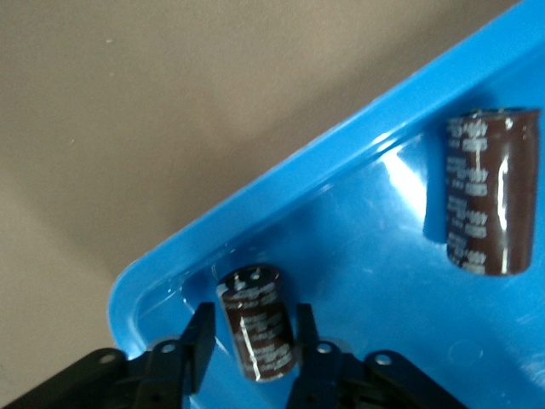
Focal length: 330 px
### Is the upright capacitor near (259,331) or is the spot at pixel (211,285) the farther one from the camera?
the spot at pixel (211,285)

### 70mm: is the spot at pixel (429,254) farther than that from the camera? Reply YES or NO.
YES

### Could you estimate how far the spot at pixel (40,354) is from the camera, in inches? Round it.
8in

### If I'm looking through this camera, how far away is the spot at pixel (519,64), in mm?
129mm

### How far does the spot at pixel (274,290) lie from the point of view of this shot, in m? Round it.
0.14m

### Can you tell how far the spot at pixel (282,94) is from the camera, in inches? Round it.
6in

